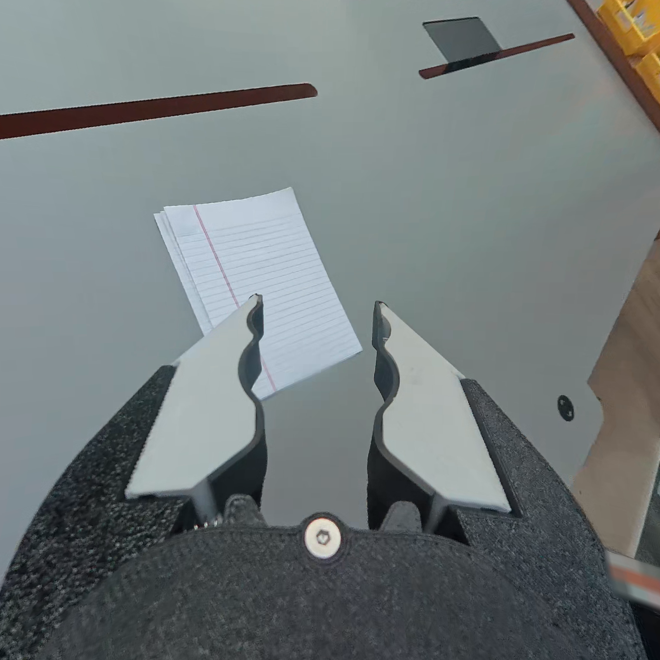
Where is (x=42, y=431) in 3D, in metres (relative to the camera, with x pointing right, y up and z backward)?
(-0.186, -0.066, -0.193)

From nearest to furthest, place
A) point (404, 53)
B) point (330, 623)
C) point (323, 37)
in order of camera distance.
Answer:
point (330, 623), point (323, 37), point (404, 53)

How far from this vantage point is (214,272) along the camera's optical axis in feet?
0.898

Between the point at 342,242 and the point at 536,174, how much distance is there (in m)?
0.532

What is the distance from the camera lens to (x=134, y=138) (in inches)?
10.85

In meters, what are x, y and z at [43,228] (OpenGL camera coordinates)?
(-0.214, 0.075, -0.225)

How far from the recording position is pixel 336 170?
37.8 centimetres

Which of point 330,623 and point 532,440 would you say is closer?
point 330,623

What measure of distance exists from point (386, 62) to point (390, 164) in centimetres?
24.7

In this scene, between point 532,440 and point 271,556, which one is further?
point 532,440

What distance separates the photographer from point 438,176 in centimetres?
47.4

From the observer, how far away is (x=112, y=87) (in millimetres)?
280

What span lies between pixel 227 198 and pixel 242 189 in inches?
0.84

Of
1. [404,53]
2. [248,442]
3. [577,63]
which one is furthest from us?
[577,63]

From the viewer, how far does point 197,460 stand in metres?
0.066

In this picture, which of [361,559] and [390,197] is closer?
[361,559]

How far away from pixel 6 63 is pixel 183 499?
387mm

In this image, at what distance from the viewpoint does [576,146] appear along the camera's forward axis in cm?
78.1

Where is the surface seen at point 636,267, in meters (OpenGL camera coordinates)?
(0.681, 0.137, -0.735)

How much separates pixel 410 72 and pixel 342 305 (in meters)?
0.497

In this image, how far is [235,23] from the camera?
370 millimetres

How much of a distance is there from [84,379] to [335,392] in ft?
0.644

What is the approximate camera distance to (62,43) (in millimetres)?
270
